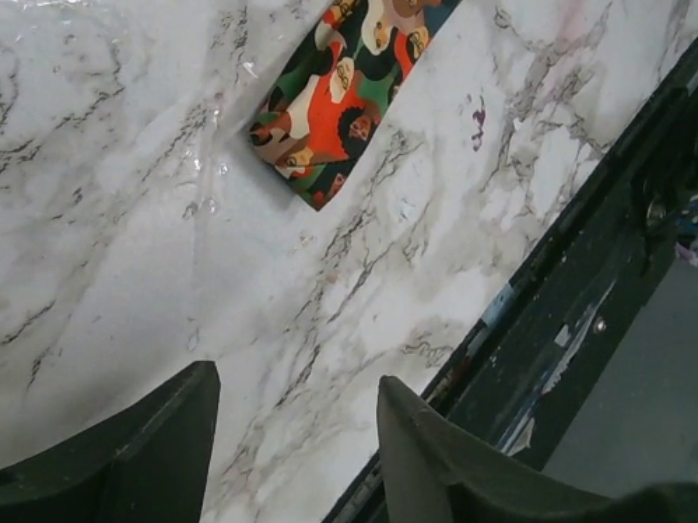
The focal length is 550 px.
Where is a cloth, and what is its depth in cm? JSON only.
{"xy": [314, 127], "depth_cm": 17.9}
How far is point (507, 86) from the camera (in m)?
0.273
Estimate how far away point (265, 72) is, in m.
0.184
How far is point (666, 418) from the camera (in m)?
0.551
